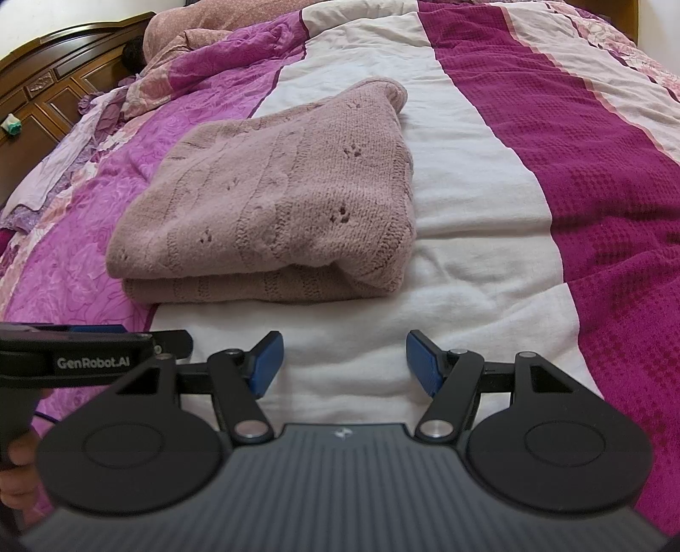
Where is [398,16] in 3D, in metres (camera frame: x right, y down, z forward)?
(0.119, -0.542, 0.537)

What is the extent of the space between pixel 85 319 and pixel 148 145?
368mm

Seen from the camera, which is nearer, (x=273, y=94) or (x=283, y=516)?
(x=283, y=516)

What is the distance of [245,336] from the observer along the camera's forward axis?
7.09 inches

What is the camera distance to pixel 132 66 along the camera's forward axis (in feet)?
3.819

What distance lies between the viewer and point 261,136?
232mm

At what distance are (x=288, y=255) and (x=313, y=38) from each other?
2.361 ft

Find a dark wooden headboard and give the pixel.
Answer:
[55, 98]

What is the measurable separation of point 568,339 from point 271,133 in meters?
0.239

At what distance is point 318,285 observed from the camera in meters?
0.179

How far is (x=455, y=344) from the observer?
0.507 feet

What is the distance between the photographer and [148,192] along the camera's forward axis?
0.670ft

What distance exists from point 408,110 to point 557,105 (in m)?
0.174

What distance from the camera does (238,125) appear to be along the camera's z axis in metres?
0.296

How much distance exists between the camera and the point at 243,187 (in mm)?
187

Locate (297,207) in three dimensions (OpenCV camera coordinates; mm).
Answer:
(-23, -26, 151)

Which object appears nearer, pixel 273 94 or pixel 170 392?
pixel 170 392

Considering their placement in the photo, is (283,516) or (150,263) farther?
(150,263)
